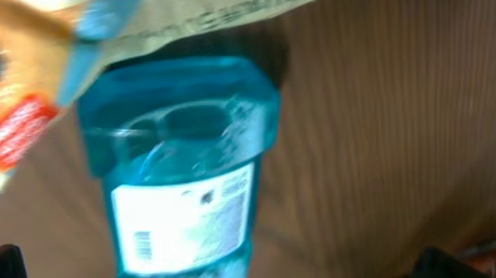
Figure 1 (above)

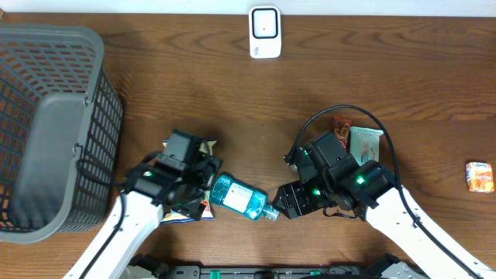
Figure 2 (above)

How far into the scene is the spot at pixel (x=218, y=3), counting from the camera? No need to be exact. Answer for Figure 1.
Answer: It's roughly 11 cm from the lens.
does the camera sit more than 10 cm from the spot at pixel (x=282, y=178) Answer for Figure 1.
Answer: Yes.
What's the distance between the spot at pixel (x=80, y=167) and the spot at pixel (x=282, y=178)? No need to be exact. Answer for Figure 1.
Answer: Just about 11 cm.
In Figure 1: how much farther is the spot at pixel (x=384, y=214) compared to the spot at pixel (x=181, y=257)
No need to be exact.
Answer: Depth difference is 11 cm.
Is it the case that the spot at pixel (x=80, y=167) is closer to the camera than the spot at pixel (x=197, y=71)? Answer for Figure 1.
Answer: No.
